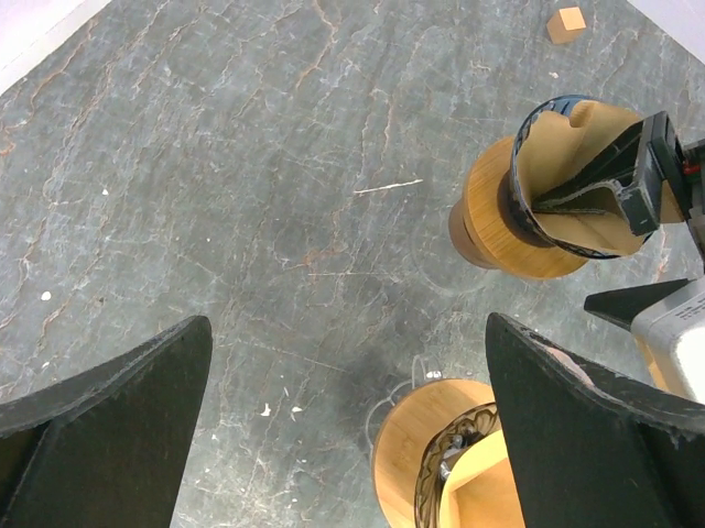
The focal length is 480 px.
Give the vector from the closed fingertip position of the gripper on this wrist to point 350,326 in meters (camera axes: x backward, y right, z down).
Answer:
(-0.275, 0.000, 0.036)

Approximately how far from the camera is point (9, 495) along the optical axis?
6.1 cm

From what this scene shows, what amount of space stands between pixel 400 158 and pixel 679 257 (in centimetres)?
31.3

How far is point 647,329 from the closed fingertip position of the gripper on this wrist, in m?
0.108

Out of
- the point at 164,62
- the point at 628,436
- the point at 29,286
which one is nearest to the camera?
the point at 628,436

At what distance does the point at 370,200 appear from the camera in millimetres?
449

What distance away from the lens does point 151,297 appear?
400 millimetres

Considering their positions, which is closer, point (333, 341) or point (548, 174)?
point (548, 174)

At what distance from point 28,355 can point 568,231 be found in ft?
1.335

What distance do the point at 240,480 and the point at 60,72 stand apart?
388 mm

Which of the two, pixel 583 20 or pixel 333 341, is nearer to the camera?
pixel 333 341

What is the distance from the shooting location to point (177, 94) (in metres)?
0.436

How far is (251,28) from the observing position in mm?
460

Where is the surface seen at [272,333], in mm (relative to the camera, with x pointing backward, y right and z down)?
(-411, -69, 60)

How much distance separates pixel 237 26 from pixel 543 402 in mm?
466

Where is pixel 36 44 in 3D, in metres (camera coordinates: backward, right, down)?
(-0.418, -0.280, -0.195)

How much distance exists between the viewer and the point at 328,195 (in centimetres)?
44.3

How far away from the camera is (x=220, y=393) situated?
39.5 centimetres

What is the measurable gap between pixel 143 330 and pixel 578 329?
39.9cm

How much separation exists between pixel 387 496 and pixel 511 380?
216 mm

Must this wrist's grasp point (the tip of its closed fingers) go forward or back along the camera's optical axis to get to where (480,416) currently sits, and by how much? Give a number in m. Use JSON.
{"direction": "forward", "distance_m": 0.113}

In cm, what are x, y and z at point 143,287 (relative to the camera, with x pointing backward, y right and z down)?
(-40.0, -17.6, 2.0)

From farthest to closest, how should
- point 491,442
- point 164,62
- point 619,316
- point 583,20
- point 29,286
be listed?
1. point 583,20
2. point 164,62
3. point 29,286
4. point 619,316
5. point 491,442

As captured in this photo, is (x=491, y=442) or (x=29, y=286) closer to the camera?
(x=491, y=442)

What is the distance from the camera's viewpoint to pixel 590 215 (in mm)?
267

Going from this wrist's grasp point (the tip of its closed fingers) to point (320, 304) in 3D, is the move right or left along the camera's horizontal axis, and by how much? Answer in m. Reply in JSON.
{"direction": "left", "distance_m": 0.027}

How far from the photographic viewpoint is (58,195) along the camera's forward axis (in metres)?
0.401
